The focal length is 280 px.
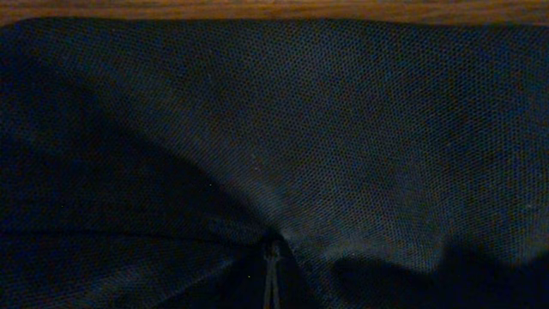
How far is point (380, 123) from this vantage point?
0.09 meters

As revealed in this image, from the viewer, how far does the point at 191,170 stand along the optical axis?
0.314 ft

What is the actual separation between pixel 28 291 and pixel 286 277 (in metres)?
0.08

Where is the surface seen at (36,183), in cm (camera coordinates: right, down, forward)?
(-7.8, 0.9, 9.0)

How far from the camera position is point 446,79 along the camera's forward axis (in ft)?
0.26

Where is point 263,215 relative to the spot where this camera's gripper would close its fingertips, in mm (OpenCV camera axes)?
(-3, -13, 1)

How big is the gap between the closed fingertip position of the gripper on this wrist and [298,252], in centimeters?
1.0

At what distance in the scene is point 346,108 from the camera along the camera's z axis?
8.5 centimetres

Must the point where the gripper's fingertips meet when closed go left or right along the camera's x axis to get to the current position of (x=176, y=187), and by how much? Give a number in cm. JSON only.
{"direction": "left", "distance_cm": 3.3}

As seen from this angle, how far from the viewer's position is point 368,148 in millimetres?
88

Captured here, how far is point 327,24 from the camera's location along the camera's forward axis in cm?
7.7

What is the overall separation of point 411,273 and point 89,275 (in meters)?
0.11

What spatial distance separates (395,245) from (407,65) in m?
0.06

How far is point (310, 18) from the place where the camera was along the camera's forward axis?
0.08 meters

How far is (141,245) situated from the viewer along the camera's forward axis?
3.69 inches

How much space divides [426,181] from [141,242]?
9.7 cm

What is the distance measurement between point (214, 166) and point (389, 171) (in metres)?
0.06

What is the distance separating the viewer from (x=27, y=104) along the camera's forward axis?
8.6 centimetres

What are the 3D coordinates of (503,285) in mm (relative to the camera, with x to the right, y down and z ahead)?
(82, 47, 99)

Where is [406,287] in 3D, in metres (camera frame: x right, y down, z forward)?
(0.050, 0.051, 0.106)
